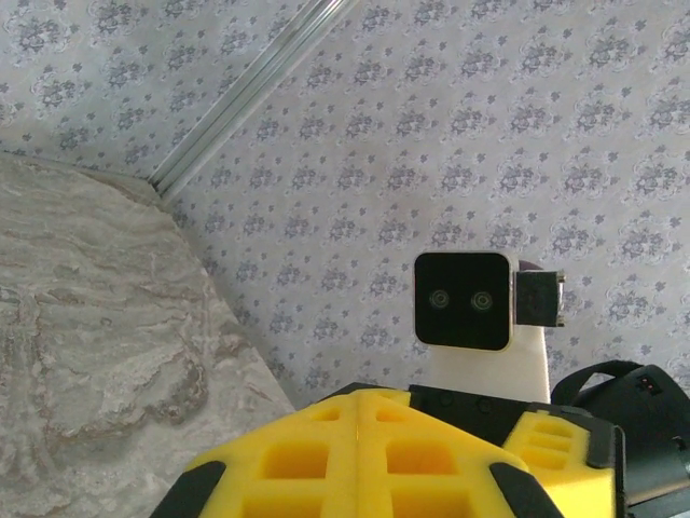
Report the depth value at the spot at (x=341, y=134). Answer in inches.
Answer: 27.1 inches
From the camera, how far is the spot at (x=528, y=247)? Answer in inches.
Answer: 24.1 inches
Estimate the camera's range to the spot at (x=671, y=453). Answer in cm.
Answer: 17.1 centimeters
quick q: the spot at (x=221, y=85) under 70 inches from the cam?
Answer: yes
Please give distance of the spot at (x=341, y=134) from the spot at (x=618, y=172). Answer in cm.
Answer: 40.6 centimeters
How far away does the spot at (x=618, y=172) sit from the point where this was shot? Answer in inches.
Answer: 22.5 inches
